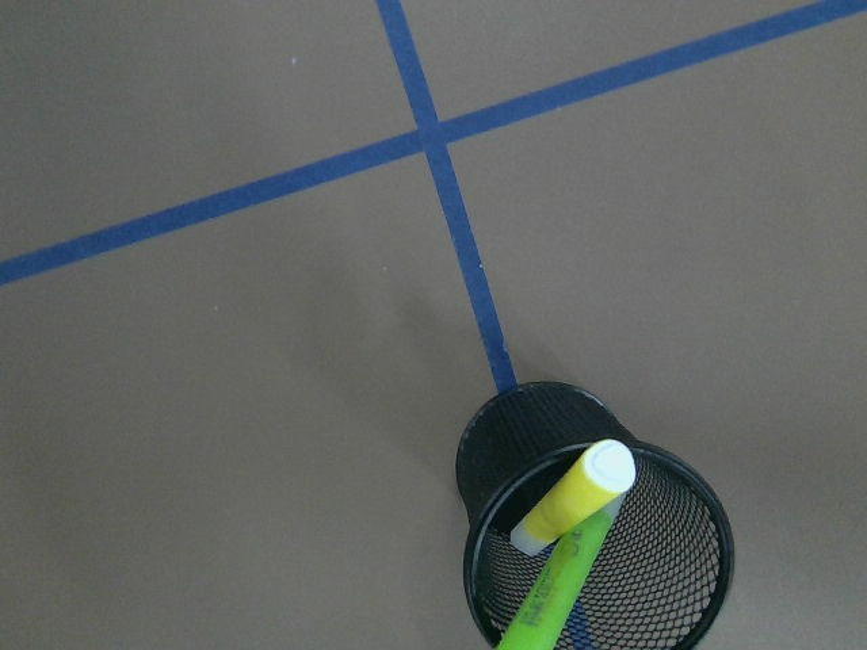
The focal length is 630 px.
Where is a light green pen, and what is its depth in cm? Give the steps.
Location: (537, 623)
Edge pixels: (546, 565), (582, 586)
Size in pixels = √((582 - 546)² + (586 - 565)²) = 42 px
True size ≈ 1.2 cm
Distance = focal length · true size / size in pixels = 630 · 1.2 / 42 = 18.0 cm
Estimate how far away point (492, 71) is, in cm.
27.6
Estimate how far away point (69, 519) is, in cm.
29.9
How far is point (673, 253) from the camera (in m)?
0.289
